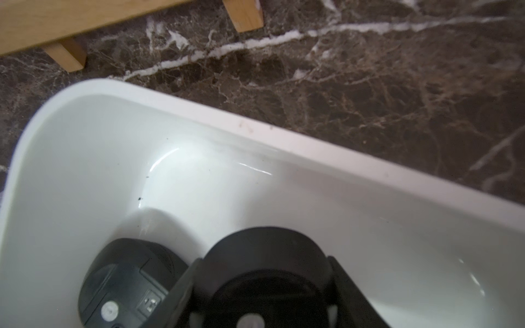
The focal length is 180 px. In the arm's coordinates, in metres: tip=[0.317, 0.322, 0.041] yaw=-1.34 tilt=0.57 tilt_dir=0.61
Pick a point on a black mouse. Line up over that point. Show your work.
Black mouse: at (135, 270)
Spot straight below the gripper: (261, 269)
Offset right in the picture ≈ -0.075 m
Offset up in the picture ≈ -0.007 m
Picture right, in the arm's axes = (cos(yaw), sin(yaw)) = (cos(-1.34), sin(-1.34)) = (0.229, -0.973)
Picture up, in the arm's axes = (-sin(yaw), cos(yaw)) = (0.973, 0.229)
Move = offset right × picture right + offset up × picture up = -0.075 × (0.229, -0.973) + (-0.007) × (0.973, 0.229) = (-0.024, 0.071) m
Goal = tip + move = (0.317, 0.322) + (-0.024, 0.071) = (0.293, 0.393) m
Length of the move = √((-0.024)² + 0.071²) = 0.075 m
Lined up already (within 0.02 m)? 0.075 ≥ 0.02, so no
